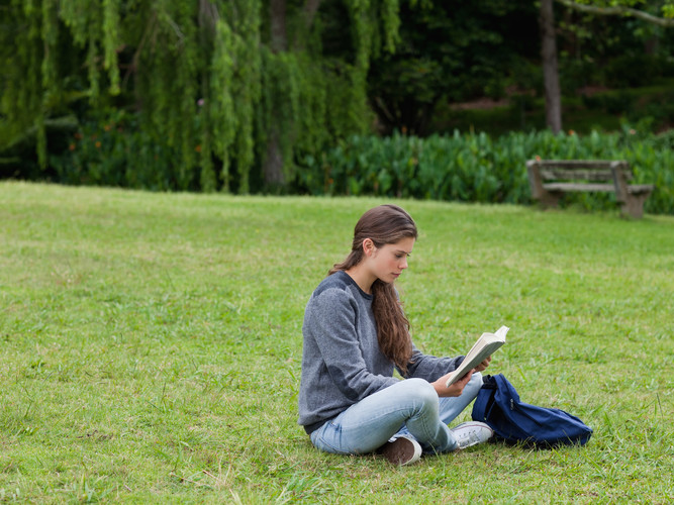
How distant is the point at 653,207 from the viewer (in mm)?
15801

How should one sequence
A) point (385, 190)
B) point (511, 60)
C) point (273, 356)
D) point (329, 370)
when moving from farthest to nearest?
1. point (511, 60)
2. point (385, 190)
3. point (273, 356)
4. point (329, 370)

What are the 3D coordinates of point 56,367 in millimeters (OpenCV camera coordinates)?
(-1681, 687, 5417)

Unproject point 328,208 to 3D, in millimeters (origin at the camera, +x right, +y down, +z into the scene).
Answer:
(-125, -681, 13979)

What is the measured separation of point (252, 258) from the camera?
9.64 metres

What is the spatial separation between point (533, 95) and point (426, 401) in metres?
29.6

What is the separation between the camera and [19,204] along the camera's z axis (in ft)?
43.5

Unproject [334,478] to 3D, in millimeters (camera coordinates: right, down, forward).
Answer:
(-8, 923, 3684)

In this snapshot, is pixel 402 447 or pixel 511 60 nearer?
pixel 402 447

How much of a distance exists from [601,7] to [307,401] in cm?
1122

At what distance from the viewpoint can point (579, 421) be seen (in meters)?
4.14

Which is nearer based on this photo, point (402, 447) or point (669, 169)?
point (402, 447)

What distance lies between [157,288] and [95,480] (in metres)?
4.46

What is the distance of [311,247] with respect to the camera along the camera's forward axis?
10.4 m

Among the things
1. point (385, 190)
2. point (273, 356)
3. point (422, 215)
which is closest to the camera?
point (273, 356)

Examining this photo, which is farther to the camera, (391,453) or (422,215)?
(422,215)

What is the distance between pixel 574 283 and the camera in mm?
8710

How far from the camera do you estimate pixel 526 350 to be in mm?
6201

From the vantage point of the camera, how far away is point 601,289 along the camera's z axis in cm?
848

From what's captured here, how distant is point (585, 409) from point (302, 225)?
305 inches

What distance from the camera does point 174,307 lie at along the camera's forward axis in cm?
719

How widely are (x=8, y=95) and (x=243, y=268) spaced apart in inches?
366

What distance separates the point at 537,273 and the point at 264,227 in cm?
415
